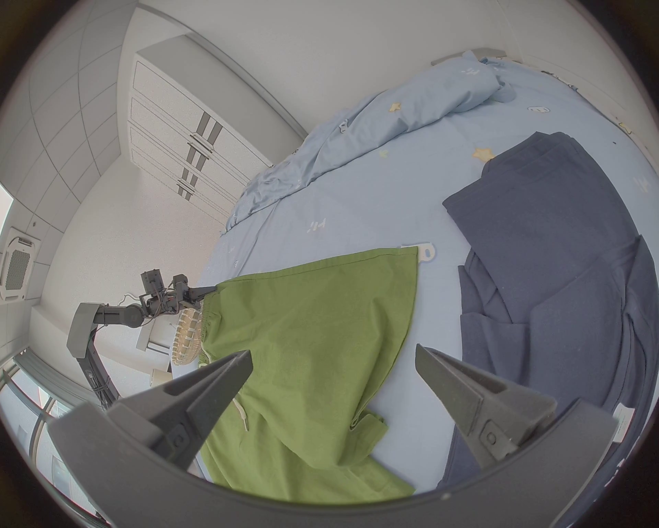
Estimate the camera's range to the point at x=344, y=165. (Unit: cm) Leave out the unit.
46
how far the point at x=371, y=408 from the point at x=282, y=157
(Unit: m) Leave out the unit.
1.50
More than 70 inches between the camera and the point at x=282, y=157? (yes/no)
no
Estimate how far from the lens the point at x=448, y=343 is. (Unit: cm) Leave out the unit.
14
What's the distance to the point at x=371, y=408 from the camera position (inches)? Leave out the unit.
6
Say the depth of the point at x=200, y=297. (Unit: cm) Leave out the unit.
40
